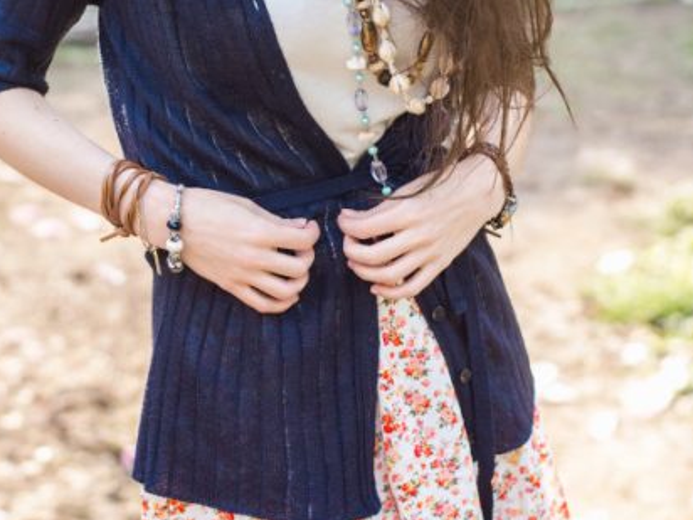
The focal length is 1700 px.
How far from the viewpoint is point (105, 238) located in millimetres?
2031

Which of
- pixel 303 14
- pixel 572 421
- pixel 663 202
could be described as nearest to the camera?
pixel 303 14

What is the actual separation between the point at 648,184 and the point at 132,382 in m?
2.01

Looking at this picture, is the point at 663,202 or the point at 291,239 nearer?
the point at 291,239

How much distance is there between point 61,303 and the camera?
4.72 metres

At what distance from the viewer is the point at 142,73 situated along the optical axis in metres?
1.89

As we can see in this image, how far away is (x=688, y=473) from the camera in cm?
397

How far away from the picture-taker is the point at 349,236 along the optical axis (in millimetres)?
1889

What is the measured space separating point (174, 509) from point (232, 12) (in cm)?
58

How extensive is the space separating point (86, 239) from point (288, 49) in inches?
133

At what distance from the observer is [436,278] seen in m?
1.99

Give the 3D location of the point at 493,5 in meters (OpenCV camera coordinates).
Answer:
(0.16, -0.28, 1.84)

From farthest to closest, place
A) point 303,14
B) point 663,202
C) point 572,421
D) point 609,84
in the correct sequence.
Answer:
point 609,84, point 663,202, point 572,421, point 303,14

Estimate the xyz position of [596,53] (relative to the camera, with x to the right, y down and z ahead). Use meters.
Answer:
(1.03, -0.85, 7.03)

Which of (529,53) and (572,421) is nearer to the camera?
(529,53)

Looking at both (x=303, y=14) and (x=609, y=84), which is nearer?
(x=303, y=14)

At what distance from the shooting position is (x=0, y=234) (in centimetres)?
505

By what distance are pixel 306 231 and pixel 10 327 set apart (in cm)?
288

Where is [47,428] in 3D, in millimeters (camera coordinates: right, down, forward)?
(-727, 409, 4158)

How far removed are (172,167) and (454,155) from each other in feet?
1.05

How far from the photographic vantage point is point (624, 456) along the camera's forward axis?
4.08 meters

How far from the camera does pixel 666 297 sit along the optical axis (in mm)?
4675

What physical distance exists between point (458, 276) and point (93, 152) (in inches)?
17.9
